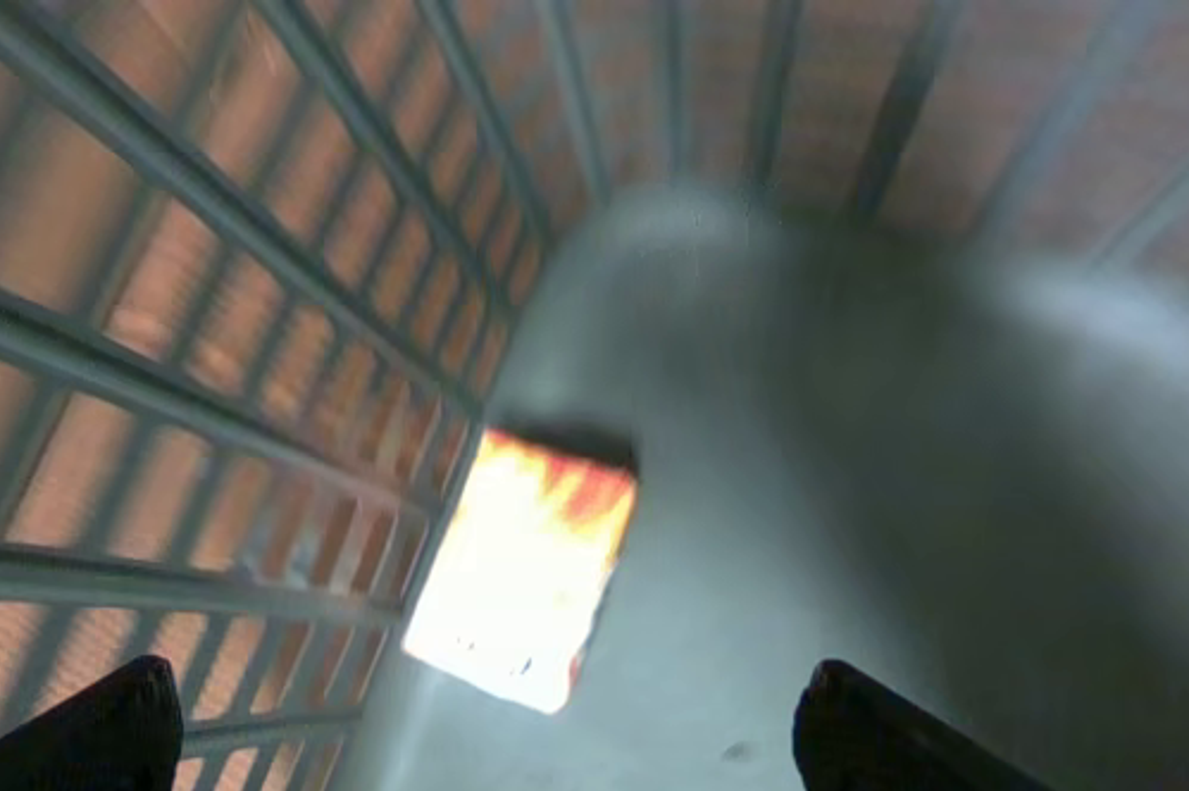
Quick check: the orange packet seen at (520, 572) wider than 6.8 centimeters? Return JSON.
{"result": false}
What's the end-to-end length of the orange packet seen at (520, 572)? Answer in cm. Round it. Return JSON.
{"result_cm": 7}
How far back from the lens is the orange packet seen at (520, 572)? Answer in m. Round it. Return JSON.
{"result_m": 0.24}
